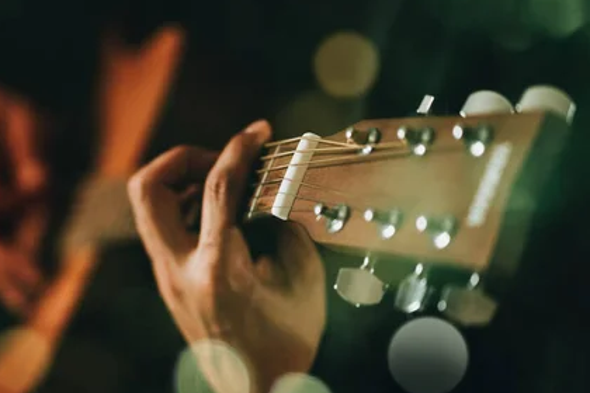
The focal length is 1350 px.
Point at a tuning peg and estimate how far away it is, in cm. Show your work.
Pixel: (468, 303)
Opposite edges: (441, 296), (495, 310)
Apparent size = sqrt((495 - 441)**2 + (310 - 296)**2) = 56 px
Actual size ~ 3.3 cm
Depth = focal length * actual size / apparent size = 1350 * 3.3 / 56 = 79.6 cm
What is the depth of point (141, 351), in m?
1.19
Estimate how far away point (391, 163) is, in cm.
90.5
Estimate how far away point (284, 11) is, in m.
1.18
